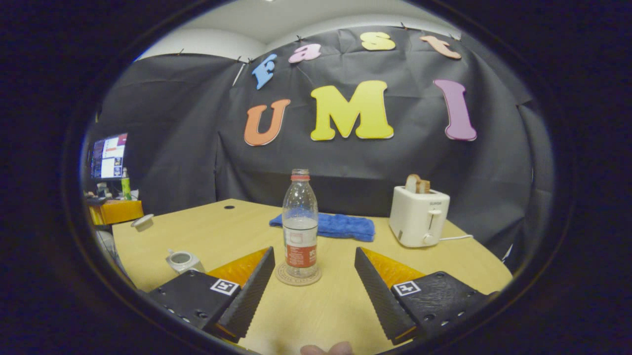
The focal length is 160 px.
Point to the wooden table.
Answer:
(335,305)

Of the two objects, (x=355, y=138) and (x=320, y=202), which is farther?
(x=320, y=202)

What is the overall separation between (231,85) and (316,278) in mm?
1719

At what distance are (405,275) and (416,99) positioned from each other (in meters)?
0.64

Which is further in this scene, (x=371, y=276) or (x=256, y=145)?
(x=256, y=145)

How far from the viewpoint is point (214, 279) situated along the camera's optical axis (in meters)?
0.06

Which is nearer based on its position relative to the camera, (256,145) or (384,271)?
(384,271)

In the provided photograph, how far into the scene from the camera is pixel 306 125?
0.68 m

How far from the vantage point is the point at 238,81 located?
106.5 centimetres

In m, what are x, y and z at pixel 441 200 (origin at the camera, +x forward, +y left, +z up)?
(0.277, -0.284, -0.049)

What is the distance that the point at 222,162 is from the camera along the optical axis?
1.05 meters

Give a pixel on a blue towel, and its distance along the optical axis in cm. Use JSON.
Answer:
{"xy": [340, 226], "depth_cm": 46.7}

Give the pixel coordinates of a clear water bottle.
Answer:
(300, 231)

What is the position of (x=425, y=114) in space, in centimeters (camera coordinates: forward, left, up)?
(42.3, -38.9, 27.2)

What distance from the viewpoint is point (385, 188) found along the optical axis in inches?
21.13

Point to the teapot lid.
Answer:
(143, 222)

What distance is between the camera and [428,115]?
41.7cm

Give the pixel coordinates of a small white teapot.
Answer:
[182, 261]

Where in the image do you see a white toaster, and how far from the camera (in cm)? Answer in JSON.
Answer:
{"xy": [419, 216], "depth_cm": 30.4}

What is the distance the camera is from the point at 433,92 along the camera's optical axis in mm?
390

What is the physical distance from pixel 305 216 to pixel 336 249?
206mm

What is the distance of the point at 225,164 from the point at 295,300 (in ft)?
3.69

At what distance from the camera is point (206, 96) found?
941mm
